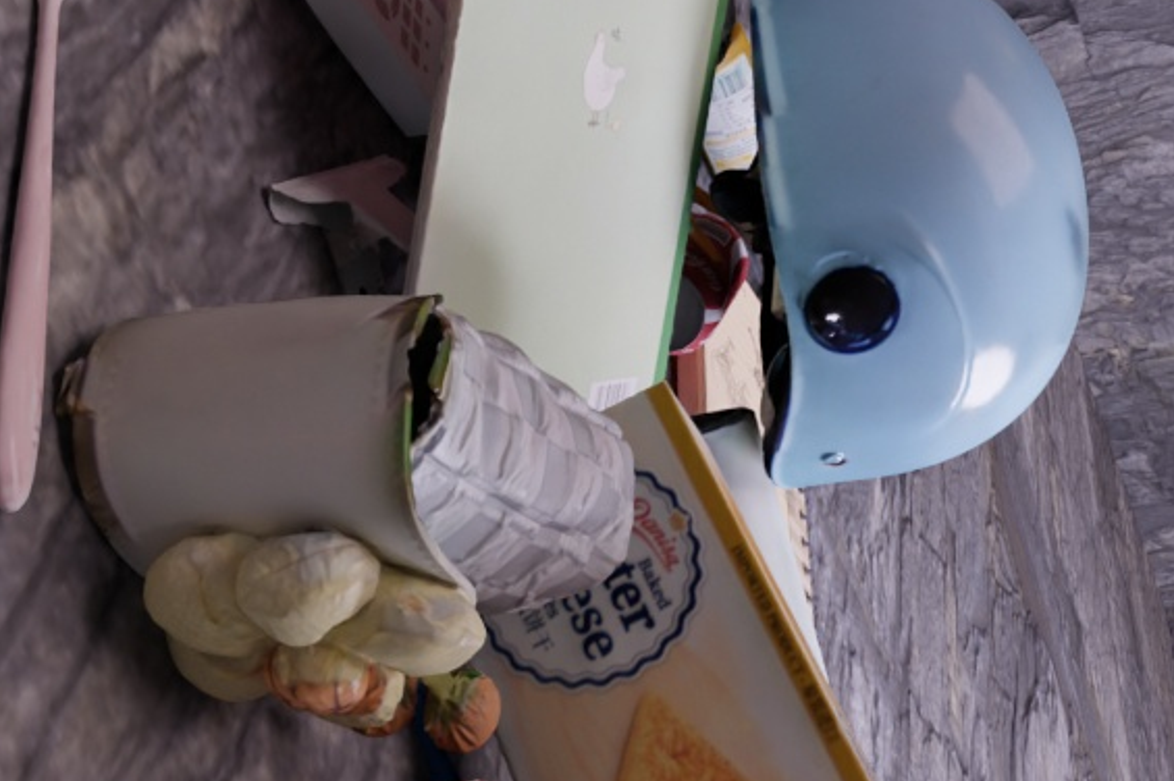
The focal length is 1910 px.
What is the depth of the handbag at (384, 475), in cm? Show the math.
Edge pixels: (75, 482), (636, 482)
Real size ≈ 16.1 cm
Size in pixels = 636 - 75 = 561 px
Depth = focal length · real size / size in pixels = 1910 · 16.1 / 561 = 54.8 cm
